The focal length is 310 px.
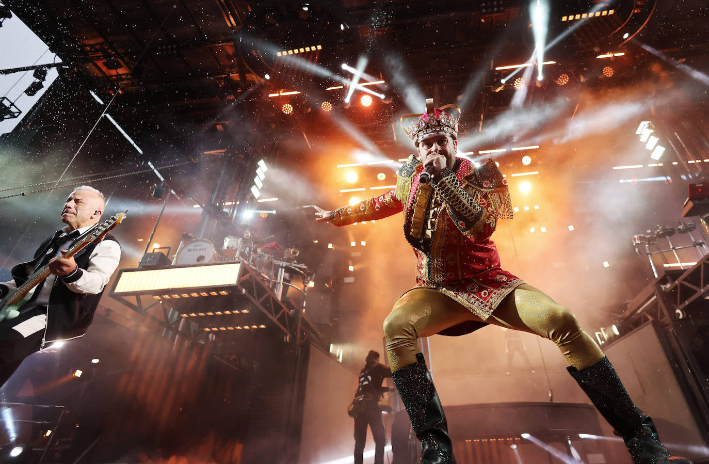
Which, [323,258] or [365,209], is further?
[323,258]

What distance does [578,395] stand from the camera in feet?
33.7

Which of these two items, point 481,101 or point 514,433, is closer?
point 514,433

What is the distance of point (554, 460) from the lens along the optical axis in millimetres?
5828

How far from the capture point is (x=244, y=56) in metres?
7.80

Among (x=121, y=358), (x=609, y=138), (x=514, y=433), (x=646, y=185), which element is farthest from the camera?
(x=646, y=185)

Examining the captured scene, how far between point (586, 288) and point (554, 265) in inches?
64.6

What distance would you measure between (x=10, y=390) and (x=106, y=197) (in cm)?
657

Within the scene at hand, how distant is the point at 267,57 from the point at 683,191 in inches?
460

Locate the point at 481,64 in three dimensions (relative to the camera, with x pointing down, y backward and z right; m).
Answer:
(-4.66, -8.70, 3.53)

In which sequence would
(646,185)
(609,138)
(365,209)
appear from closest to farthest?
(365,209) → (609,138) → (646,185)

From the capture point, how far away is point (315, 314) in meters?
15.1

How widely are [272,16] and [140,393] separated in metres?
9.85

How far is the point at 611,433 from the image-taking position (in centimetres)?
693

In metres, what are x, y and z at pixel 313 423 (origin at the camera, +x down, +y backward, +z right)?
(5.26, -8.61, -1.11)

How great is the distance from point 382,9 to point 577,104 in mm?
6597

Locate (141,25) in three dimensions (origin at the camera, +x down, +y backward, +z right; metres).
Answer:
(-6.04, -9.16, -6.22)

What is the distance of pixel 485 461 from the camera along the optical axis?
5820mm

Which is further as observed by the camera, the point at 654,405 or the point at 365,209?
the point at 654,405

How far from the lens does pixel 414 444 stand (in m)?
5.96

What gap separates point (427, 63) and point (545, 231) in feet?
33.7

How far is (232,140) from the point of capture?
10844 mm

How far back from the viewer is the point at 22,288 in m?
2.57
